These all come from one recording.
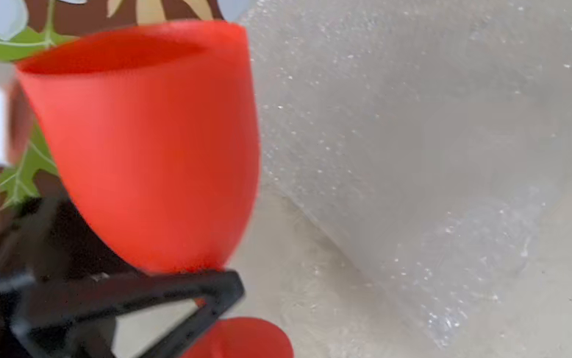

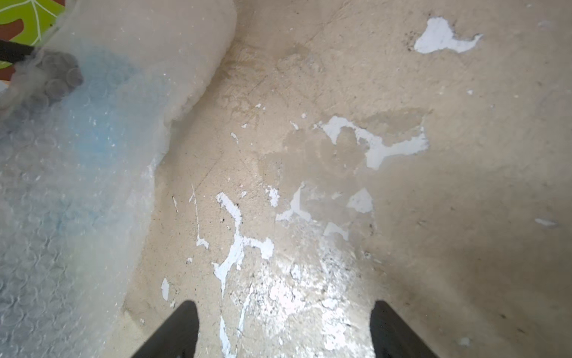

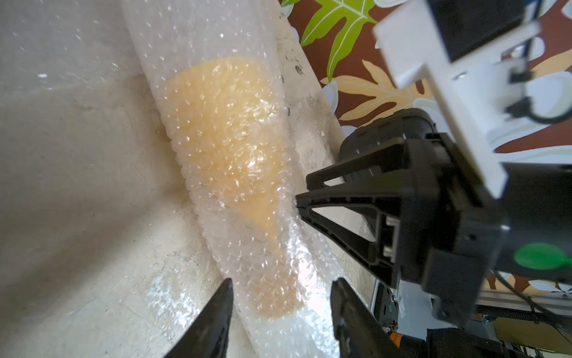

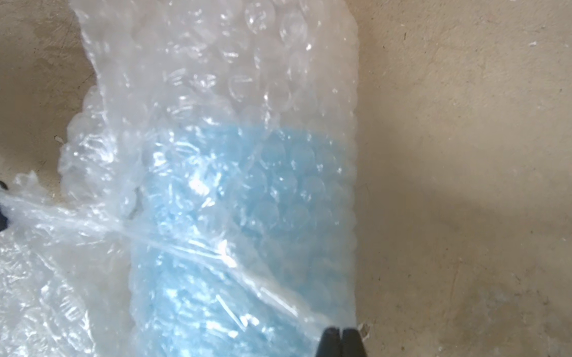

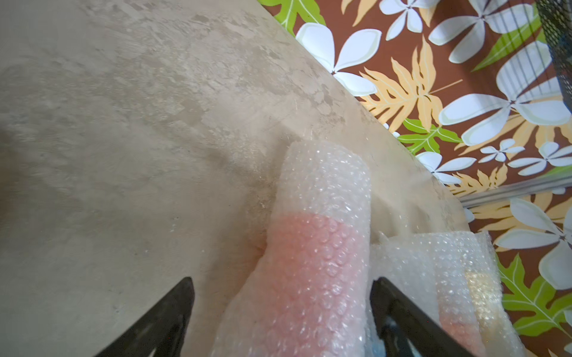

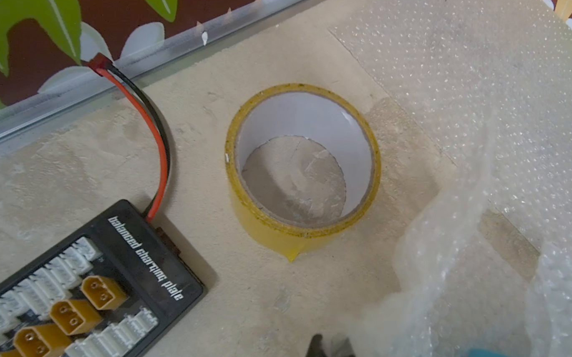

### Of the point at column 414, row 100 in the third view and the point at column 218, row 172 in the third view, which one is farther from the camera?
point at column 414, row 100 in the third view

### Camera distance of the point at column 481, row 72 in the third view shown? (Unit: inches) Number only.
3.7

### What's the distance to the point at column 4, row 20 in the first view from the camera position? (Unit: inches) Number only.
21.6

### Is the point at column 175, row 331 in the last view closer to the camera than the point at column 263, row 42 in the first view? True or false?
true

